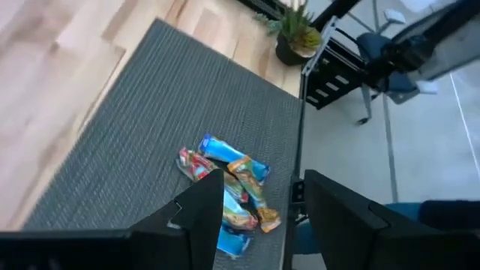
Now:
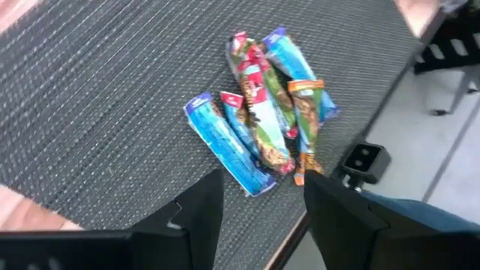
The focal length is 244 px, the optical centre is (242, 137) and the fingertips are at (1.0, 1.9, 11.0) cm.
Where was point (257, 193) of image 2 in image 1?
[240, 253]
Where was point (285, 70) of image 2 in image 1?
[221, 158]
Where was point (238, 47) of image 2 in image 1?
[184, 160]
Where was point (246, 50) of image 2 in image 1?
[190, 159]
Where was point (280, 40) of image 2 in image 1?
[209, 142]
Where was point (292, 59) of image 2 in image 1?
[222, 150]
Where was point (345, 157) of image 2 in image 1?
[290, 196]
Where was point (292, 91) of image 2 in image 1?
[232, 170]
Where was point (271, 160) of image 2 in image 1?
[237, 223]
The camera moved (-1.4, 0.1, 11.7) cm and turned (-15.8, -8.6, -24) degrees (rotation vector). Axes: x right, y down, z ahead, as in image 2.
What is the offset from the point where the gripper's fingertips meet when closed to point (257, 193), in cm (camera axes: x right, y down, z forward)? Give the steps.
In image 1: (240, 253)
Lens distortion: small
Corrected for the turn = (240, 253) rotated by (15.8, 8.6, 24) degrees = (245, 177)
Parallax in y = 177 − 193 = -16 px
Pixels from centre = 177 − 137 = 40 px
Depth = (focal length × move down − pixels from centre × move ahead) ÷ parallax = (244 × 0.1 − 40 × 11.7) ÷ (-16) = (24.4 − 468) ÷ (-16) = -443.6 ÷ (-16) = 27.7 cm
Right of the camera = (x − centre x) × depth ÷ focal length = (257 − 242) × 27.7 ÷ 244 = 1.7 cm
Down from the camera = (y − centre y) × depth ÷ focal length = (193 − 137) × 27.7 ÷ 244 = 6.4 cm
From the fingertips = (right, down, depth) − fingertips = (1.7, 6.4, 27.7) − (1.0, 1.9, 11.0) = (0.7, 4.5, 16.7) cm
If I closed now, would that point be between the fingertips? no
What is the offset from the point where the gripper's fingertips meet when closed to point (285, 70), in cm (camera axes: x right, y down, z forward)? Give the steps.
In image 1: (221, 158)
Lens distortion: small
Corrected for the turn = (221, 158) rotated by (15.8, 8.6, 24) degrees = (264, 89)
Parallax in x = 264 − 285 = -21 px
Pixels from centre = 264 − 242 = 22 px
Depth = (focal length × move right − pixels from centre × move ahead) ÷ parallax = (244 × (-1.4) − 22 × 11.7) ÷ (-21) = (-341.6 − 257.4) ÷ (-21) = -599 ÷ (-21) = 28.5 cm
Right of the camera = (x − centre x) × depth ÷ focal length = (285 − 242) × 28.5 ÷ 244 = 5.0 cm
Down from the camera = (y − centre y) × depth ÷ focal length = (70 − 137) × 28.5 ÷ 244 = -7.8 cm
From the fingertips = (right, down, depth) − fingertips = (5.0, -7.8, 28.5) − (1.0, 1.9, 11.0) = (4.0, -9.7, 17.5) cm
If I closed now, would that point be between the fingertips? no
